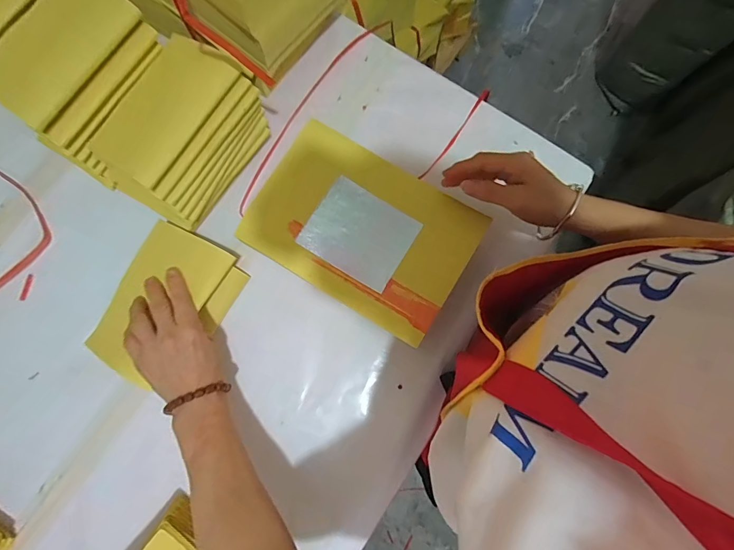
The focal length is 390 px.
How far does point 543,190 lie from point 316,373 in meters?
0.32

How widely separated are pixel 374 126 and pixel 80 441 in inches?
21.39

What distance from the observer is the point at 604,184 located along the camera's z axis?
4.312 feet

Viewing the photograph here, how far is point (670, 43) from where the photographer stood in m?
1.24

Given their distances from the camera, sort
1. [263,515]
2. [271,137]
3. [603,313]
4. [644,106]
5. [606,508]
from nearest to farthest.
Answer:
1. [606,508]
2. [603,313]
3. [263,515]
4. [271,137]
5. [644,106]

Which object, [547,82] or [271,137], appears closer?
[271,137]

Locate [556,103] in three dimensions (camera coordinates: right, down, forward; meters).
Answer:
(0.762, -0.690, 1.552)

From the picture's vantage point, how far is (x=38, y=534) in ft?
1.40

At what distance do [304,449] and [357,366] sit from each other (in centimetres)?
11.0

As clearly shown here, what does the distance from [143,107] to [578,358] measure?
488 mm

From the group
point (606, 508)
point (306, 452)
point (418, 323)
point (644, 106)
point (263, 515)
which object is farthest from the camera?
point (644, 106)

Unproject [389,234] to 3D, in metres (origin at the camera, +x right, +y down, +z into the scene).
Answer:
(0.025, -0.045, 0.418)

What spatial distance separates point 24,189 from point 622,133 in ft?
6.12

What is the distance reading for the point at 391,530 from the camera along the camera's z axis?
1.26m

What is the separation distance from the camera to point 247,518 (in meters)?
0.30

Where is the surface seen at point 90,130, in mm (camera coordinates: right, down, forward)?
(-309, -161, 429)

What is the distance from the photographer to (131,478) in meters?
0.46

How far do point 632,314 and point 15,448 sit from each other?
623mm

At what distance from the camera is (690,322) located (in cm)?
18.9

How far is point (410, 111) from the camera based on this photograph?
0.53 meters

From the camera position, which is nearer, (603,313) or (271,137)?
(603,313)

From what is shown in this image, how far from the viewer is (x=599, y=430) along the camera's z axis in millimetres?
179

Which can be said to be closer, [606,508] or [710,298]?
[606,508]
